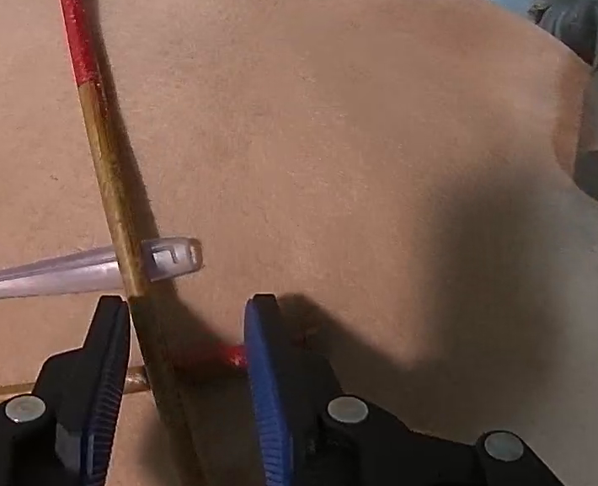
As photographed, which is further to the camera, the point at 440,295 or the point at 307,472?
the point at 440,295

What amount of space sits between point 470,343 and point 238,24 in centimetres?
11.4

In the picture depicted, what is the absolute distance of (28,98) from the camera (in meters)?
0.14

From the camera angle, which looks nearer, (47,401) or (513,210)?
(47,401)

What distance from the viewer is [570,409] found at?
13.3cm

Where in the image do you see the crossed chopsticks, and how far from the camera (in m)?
(98,130), 0.136 m

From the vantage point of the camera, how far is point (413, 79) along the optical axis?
0.14 metres

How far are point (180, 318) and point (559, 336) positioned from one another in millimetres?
107

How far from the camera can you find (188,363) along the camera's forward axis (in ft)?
0.43

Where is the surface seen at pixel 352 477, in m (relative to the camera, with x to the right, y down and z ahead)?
(0.010, 0.037, 0.076)

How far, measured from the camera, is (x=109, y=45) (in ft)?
0.47

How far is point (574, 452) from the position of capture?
131 mm

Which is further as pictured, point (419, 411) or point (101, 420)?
point (419, 411)

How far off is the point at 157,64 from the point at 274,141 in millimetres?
43

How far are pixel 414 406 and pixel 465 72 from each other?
3.75 inches

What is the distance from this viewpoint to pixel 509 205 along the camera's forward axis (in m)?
0.14

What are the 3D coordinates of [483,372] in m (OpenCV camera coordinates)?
(0.052, 0.036, 0.134)

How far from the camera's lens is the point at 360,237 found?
138 millimetres
